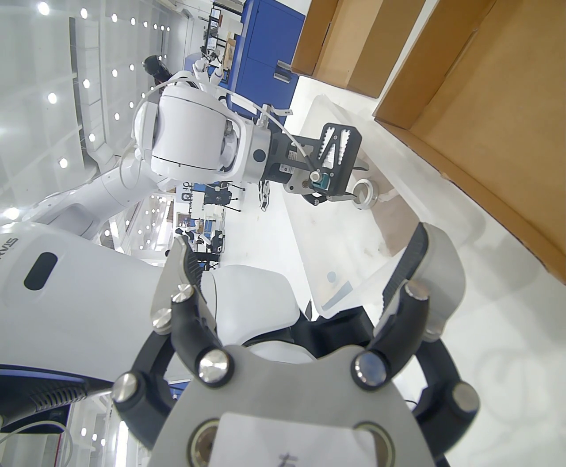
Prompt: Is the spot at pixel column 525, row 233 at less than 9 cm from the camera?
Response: no

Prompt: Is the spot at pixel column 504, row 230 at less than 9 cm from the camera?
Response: no

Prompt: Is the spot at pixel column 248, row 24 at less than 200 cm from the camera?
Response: yes

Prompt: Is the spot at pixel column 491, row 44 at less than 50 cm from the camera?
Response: yes

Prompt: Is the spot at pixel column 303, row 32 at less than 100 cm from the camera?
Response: yes

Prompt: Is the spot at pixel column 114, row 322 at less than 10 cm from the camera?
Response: no

